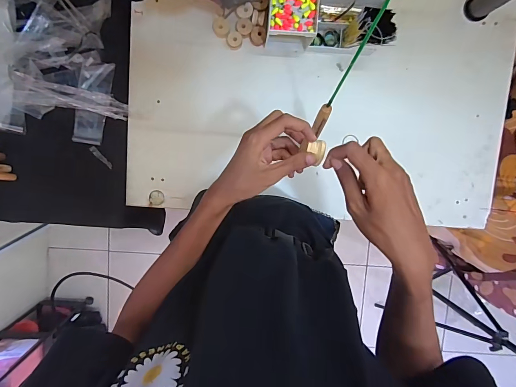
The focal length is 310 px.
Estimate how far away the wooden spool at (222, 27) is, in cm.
64.6
